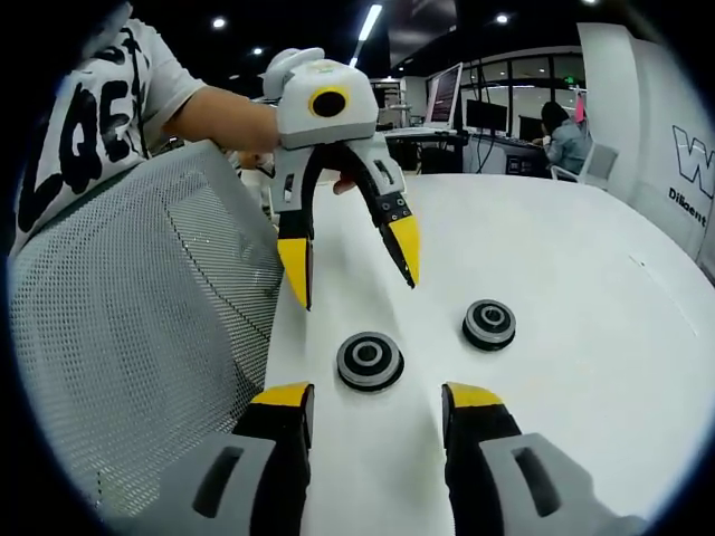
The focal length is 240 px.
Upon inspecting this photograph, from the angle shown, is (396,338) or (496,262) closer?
(396,338)

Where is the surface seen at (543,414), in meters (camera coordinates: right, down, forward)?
(0.120, 0.095, 0.106)

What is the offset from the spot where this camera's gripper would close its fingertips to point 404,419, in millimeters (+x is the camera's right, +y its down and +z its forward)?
(19, 28, 1)

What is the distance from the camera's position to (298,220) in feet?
0.512

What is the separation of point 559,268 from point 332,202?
1.310ft

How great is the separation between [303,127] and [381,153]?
65mm

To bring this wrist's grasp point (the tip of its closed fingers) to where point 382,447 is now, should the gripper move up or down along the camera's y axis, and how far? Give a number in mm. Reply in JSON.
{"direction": "down", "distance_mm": 40}

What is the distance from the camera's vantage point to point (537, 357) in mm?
143

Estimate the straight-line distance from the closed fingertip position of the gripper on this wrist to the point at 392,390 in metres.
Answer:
0.028

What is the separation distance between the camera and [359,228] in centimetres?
33.8

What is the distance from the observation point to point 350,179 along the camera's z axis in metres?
0.199

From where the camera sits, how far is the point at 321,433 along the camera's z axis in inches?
4.81

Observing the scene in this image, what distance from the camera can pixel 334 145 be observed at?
17.1cm

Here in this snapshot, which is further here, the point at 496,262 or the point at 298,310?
the point at 496,262

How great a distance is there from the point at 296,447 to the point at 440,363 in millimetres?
120

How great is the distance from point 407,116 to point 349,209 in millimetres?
3892

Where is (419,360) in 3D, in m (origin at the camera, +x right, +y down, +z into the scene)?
(0.038, 0.062, 0.162)

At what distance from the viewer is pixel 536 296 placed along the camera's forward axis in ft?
0.643

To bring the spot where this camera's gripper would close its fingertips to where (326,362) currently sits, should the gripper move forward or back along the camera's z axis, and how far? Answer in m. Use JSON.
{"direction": "forward", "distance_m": 0.042}

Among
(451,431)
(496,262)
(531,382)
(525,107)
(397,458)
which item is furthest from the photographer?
(525,107)

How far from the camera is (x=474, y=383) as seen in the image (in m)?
0.140

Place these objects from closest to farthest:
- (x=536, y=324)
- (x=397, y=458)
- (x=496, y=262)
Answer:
(x=397, y=458) < (x=536, y=324) < (x=496, y=262)

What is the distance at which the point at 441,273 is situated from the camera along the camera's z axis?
24.1 cm

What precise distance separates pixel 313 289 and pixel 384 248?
4.07 inches

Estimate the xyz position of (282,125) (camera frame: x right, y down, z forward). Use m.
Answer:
(-0.060, -0.105, 0.134)

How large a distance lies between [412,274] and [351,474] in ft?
0.445

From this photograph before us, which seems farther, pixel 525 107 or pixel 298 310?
pixel 525 107
